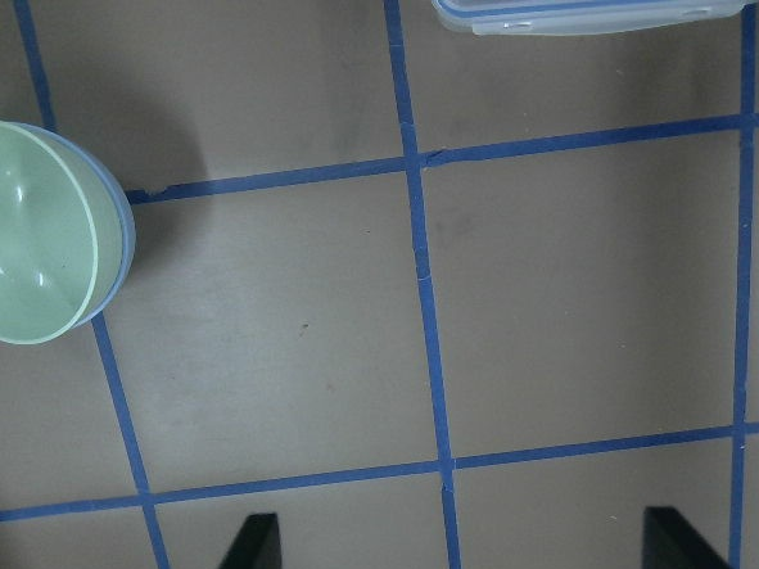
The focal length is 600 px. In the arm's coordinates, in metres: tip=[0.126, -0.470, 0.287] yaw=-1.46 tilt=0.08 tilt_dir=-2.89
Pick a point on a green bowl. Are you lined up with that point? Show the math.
Green bowl: at (61, 225)
Going straight down, the gripper lands at: (425, 310)
Gap right in the picture ≈ -0.255 m
Gap up in the picture ≈ 0.070 m
Picture right, in the arm's axes = (cos(yaw), sin(yaw)) = (cos(-1.46), sin(-1.46)) = (0.111, -0.994)
Picture up, in the arm's axes = (-sin(yaw), cos(yaw)) = (0.994, 0.111)
Move = gap right · picture right + gap up · picture up = -0.255 · (0.111, -0.994) + 0.070 · (0.994, 0.111) = (0.041, 0.261) m
Goal = tip + move = (0.126, -0.470) + (0.041, 0.261) = (0.167, -0.209) m
Length of the move = √(0.041² + 0.261²) = 0.264 m
Lined up (within 0.02 m)? 0.264 ≥ 0.02, so no
